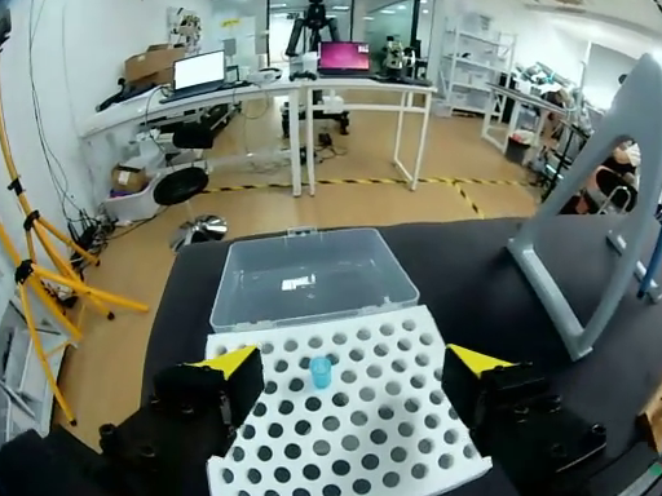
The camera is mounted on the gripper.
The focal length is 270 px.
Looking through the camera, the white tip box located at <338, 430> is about 10.4 centimeters away.
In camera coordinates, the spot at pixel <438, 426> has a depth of 10.3 centimeters.
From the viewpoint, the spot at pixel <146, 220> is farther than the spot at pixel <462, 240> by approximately 133.7 centimeters.
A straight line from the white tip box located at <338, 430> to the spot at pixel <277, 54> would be 584.8 centimeters long.
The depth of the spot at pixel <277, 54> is 434.8 centimeters.
